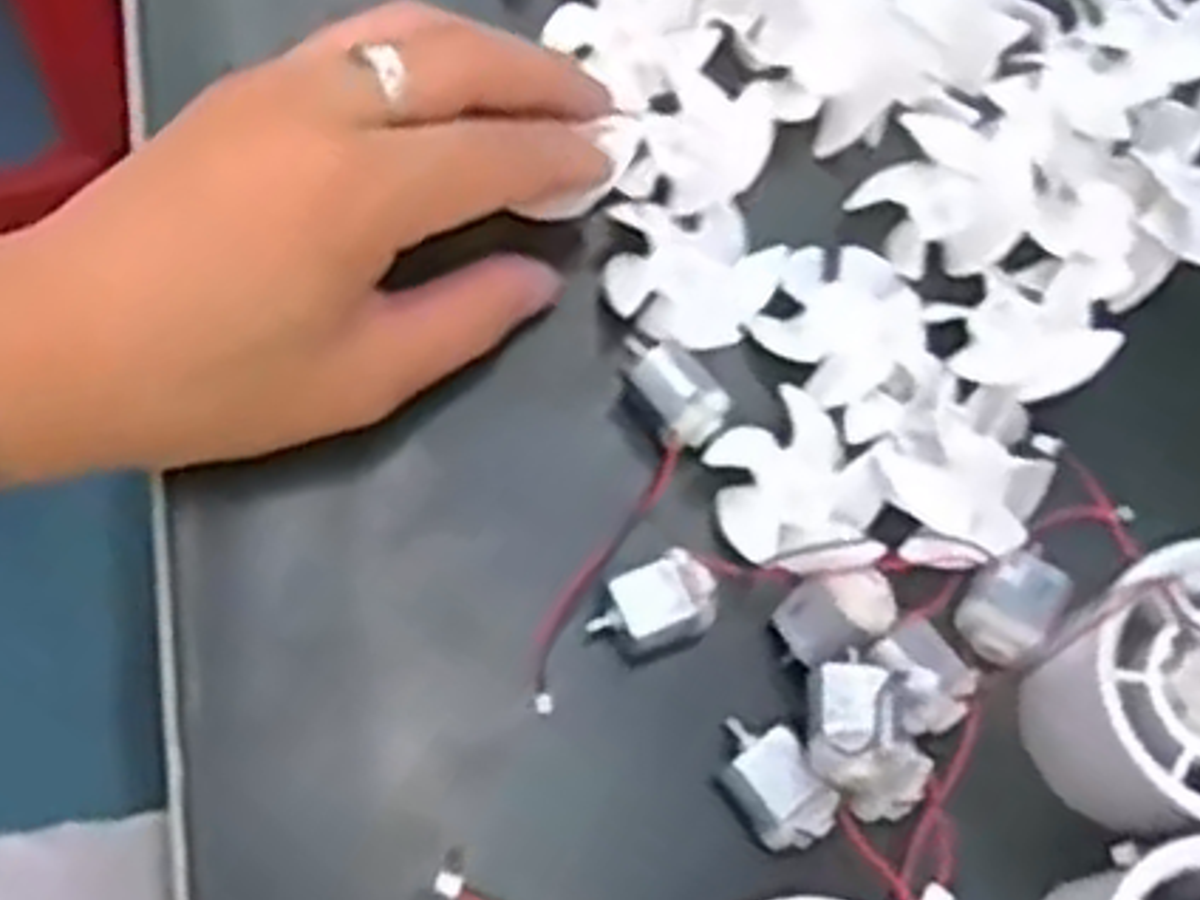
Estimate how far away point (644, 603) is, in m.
0.368
